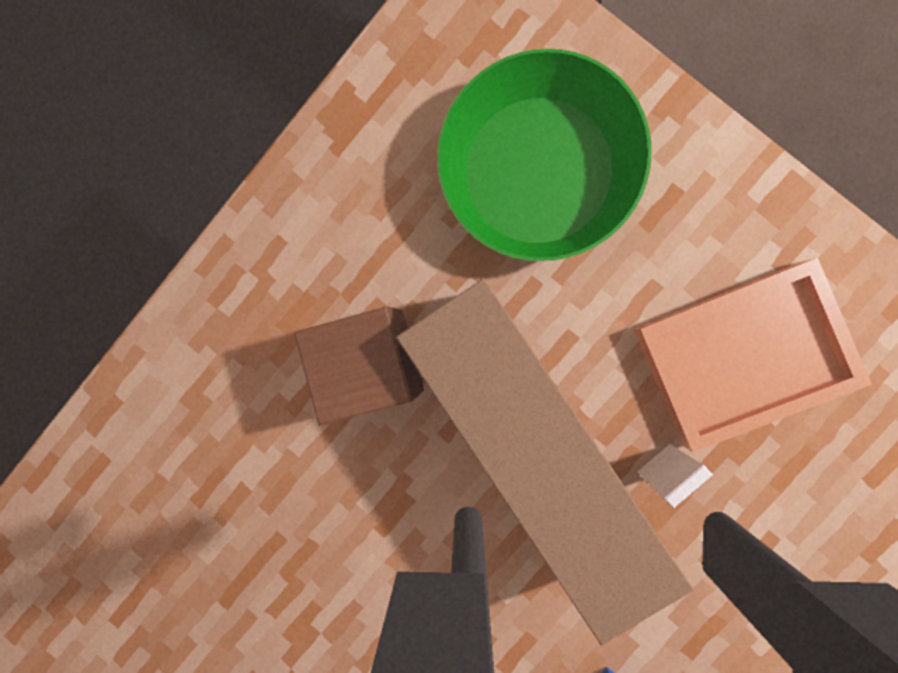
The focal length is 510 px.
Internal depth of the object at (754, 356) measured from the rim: 0.008 m
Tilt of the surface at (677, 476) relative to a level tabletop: 90 deg
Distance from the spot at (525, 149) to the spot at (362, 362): 0.171 m
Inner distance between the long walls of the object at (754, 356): 0.066 m
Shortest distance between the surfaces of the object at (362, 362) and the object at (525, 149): 0.063 m
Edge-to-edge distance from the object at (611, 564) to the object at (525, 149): 0.021 m
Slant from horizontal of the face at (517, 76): 64 deg
